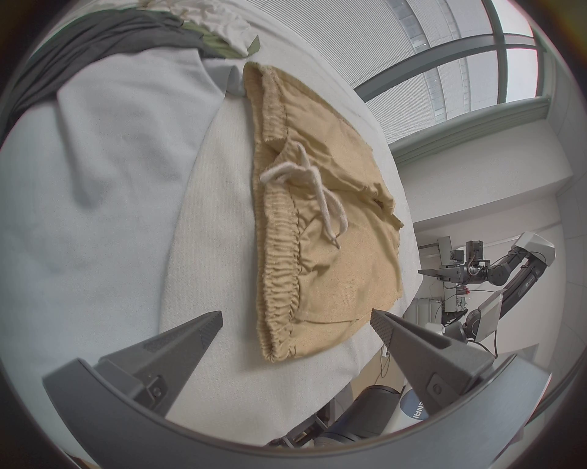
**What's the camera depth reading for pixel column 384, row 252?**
0.337m

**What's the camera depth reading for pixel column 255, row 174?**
0.141m

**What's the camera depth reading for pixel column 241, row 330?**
0.100m

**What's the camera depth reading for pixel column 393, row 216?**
0.402m

